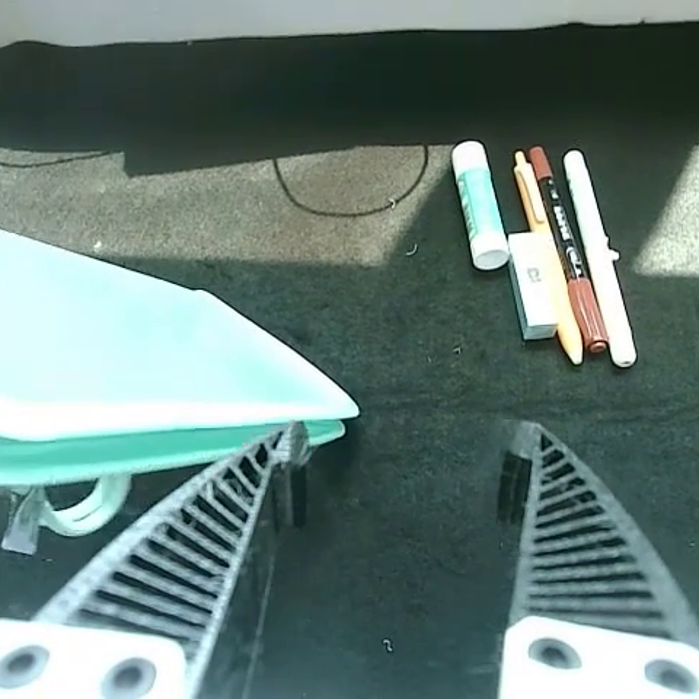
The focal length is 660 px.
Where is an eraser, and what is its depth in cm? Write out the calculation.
Position in the image: (527, 246)
Edges: (512, 288), (548, 284)
Size in the image = sqrt((548 - 512)^2 + (288 - 284)^2) = 36 px
Physical size: about 1.8 cm
Depth = focal length * physical size / size in the image = 660 * 1.8 / 36 = 33.0 cm
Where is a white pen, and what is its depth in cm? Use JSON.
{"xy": [599, 254], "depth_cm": 35.2}
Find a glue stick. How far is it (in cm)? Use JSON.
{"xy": [469, 156], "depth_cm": 38.6}
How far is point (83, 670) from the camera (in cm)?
7.3
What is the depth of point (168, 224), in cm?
42.2
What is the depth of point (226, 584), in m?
0.094
